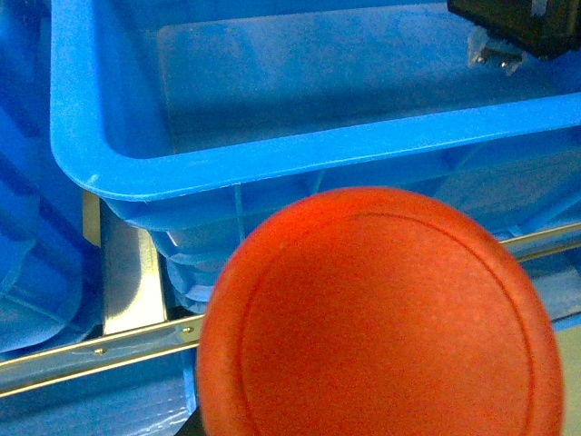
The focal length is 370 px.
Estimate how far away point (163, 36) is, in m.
0.37
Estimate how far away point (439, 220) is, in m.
0.08
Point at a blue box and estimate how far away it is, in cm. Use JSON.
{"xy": [204, 113], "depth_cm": 33.8}
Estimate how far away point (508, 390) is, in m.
0.07
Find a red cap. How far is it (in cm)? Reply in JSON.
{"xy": [369, 313], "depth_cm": 7.1}
